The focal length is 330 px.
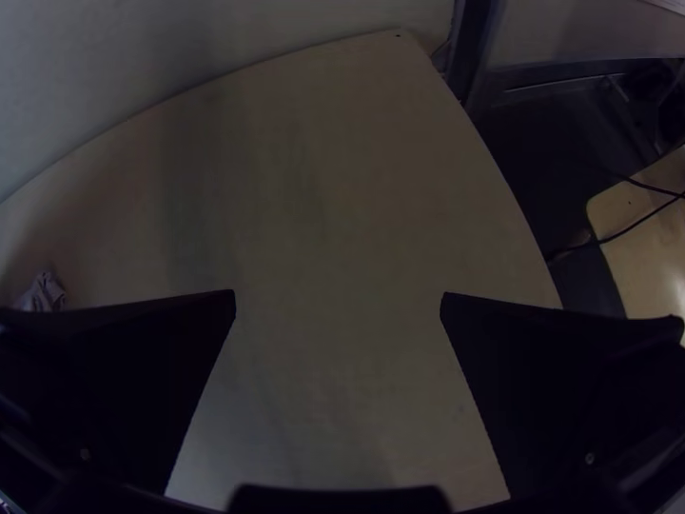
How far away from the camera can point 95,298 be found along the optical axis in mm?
335

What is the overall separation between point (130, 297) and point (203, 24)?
36.9cm

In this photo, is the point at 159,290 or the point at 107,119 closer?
the point at 159,290

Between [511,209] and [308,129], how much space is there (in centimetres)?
25.7

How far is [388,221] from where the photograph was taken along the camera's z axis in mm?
338

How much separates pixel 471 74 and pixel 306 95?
40.1 centimetres

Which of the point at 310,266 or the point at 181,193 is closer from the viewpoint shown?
the point at 310,266

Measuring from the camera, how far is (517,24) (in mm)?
441

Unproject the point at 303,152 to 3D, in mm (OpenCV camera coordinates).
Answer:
(-45, -121, 365)

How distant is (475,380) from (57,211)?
583mm

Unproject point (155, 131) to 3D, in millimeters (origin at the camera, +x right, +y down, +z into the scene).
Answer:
(-273, -175, 394)

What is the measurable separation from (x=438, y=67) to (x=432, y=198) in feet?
1.20

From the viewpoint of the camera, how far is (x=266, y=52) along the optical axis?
0.41m

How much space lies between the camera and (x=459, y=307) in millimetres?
100

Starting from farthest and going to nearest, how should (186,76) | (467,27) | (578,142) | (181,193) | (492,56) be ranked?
(578,142), (492,56), (467,27), (186,76), (181,193)

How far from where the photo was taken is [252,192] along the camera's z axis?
1.170 ft

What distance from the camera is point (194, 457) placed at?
0.28 metres

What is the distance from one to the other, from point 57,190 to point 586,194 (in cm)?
189.7

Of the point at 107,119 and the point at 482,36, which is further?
the point at 482,36

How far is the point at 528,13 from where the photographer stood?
1.360ft

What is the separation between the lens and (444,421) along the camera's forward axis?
28.3 centimetres

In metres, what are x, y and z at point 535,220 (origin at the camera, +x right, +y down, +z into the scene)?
(0.839, -0.137, 1.243)

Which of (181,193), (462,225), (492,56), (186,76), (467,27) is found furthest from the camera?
(492,56)
